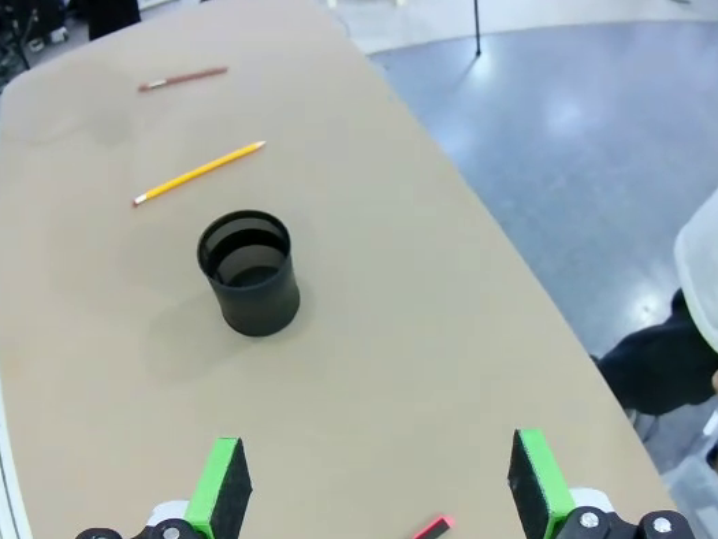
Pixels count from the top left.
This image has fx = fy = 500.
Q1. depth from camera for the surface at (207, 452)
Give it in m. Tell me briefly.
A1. The camera sees the surface at (207, 452) at a depth of 0.423 m.

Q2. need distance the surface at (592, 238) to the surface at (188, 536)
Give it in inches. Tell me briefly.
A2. Straight-line distance, the surface at (592, 238) to the surface at (188, 536): 76.0 in.

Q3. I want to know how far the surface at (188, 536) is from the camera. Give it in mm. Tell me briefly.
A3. The camera sees the surface at (188, 536) at a depth of 90 mm.

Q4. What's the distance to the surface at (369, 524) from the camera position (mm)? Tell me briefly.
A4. The surface at (369, 524) lies at roughly 395 mm from the camera.

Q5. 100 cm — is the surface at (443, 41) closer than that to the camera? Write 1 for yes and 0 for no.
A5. 0

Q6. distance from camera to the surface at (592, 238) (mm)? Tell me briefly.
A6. The camera is separated from the surface at (592, 238) by 1770 mm.

